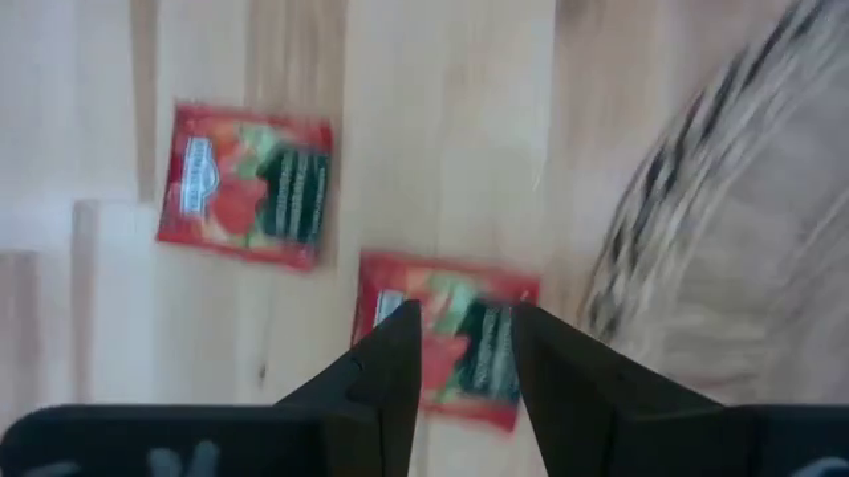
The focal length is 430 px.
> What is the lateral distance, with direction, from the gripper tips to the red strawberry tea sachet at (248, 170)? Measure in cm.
Best guess: 8.9 cm to the left.
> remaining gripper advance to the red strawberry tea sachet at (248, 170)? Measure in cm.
9.3 cm along the approach axis.
